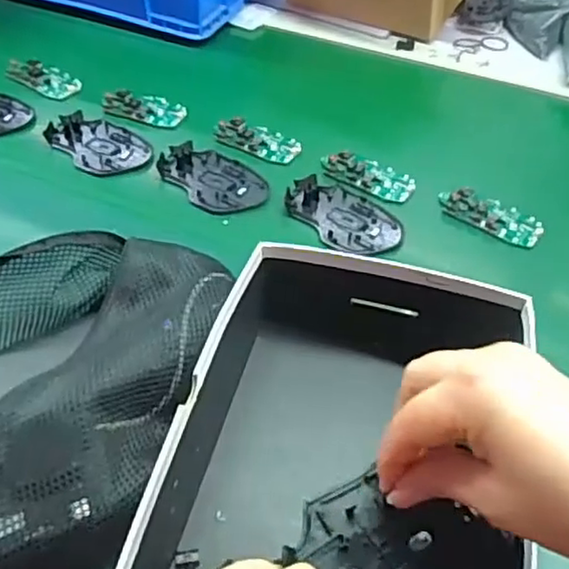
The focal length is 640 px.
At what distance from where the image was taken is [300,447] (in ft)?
1.497

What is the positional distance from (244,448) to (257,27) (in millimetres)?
603

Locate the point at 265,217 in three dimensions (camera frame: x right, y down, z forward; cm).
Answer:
(-1.7, -6.4, 59.9)

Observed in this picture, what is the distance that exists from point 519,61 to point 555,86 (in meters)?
0.066

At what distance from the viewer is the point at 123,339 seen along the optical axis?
0.448 m

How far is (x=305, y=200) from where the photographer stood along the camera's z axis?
0.609 m

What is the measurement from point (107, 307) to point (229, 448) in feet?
0.434

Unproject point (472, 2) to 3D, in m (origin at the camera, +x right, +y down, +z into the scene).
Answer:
(0.262, -0.393, 0.853)

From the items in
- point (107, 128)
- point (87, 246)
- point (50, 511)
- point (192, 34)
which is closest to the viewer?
point (50, 511)

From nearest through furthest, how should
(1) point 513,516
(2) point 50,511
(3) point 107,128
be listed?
(1) point 513,516
(2) point 50,511
(3) point 107,128

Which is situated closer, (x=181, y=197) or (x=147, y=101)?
(x=181, y=197)

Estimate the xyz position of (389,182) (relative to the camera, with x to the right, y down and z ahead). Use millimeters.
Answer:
(105, -102, 630)

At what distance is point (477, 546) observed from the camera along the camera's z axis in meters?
0.374

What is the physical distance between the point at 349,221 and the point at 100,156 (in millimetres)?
266

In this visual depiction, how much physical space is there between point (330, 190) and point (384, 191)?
0.054 meters

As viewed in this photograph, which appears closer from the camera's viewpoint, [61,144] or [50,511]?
[50,511]

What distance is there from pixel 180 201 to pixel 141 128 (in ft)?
0.419

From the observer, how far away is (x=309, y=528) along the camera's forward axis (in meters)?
0.295

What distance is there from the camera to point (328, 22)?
863 millimetres

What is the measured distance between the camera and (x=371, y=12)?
2.737ft

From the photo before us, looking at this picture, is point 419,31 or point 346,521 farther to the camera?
point 419,31

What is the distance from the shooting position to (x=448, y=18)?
0.841 meters

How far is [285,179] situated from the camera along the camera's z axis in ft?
2.073
